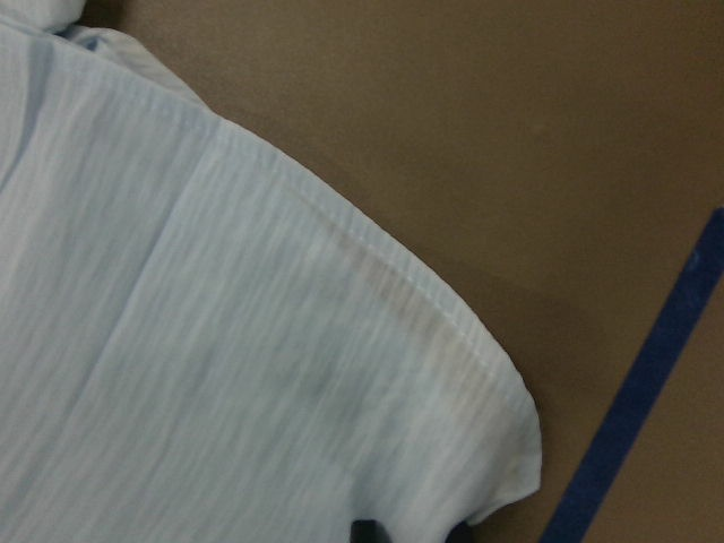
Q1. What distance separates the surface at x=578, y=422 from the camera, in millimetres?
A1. 152

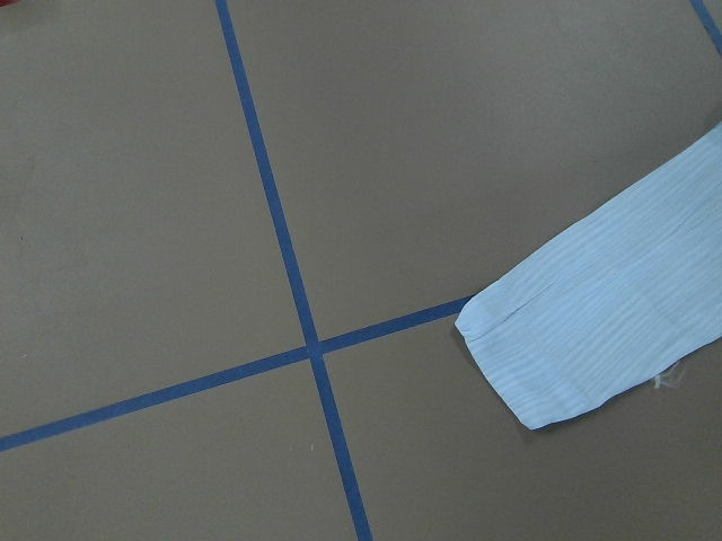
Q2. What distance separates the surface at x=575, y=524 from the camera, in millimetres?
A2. 359

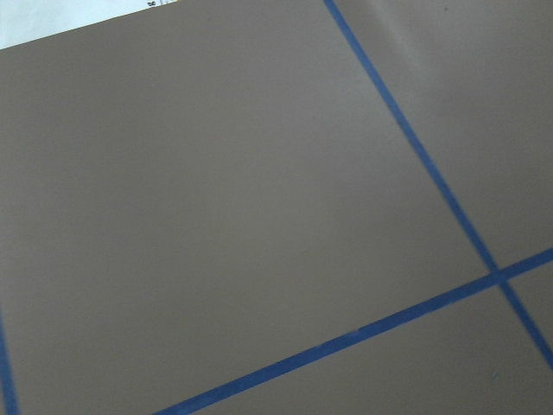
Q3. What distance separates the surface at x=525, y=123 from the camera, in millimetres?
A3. 399

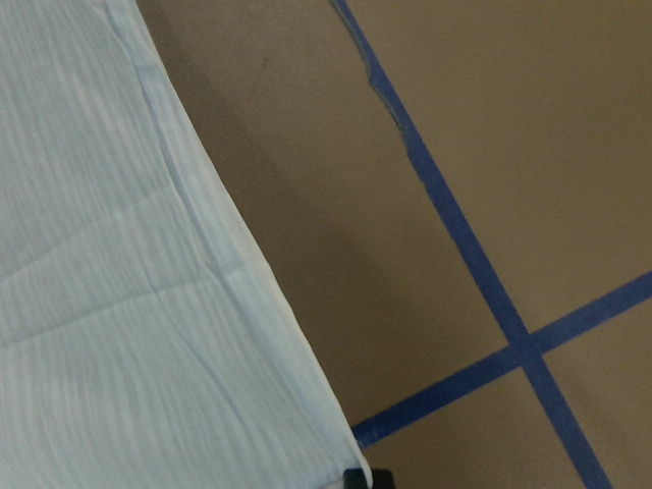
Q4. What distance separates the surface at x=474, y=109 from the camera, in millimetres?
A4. 225

